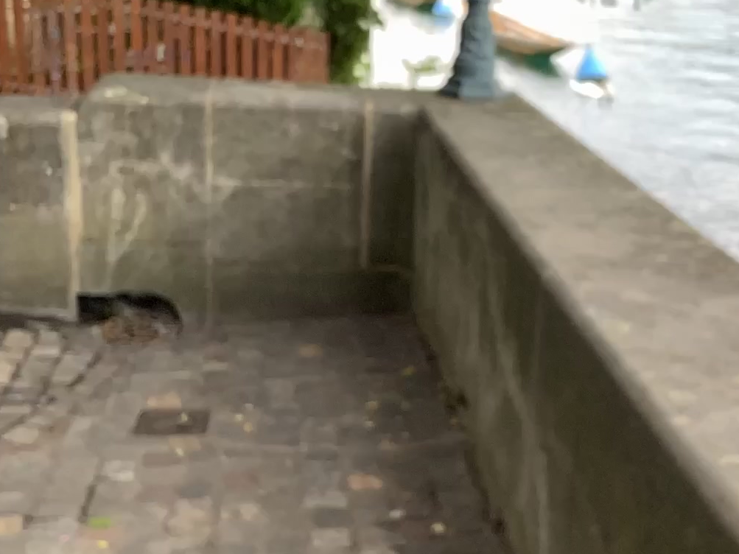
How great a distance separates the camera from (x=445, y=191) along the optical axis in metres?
3.56

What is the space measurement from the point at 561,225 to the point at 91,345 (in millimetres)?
1996

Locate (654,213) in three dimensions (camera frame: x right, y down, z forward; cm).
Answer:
(70, -16, 290)

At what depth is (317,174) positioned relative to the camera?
4.29 meters

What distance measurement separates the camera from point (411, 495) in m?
3.00

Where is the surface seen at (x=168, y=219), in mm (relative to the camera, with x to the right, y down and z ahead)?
(-716, -207, 4272)

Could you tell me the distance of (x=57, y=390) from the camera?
3655 mm

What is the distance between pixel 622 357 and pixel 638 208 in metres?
1.12

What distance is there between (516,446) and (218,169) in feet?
6.55

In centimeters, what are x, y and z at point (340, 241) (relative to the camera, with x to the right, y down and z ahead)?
(-11, -13, 436)

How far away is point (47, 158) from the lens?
163 inches

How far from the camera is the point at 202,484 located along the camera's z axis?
3.03 m

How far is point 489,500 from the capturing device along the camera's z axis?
9.66ft

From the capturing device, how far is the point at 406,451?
10.7 feet

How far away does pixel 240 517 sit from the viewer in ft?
9.36
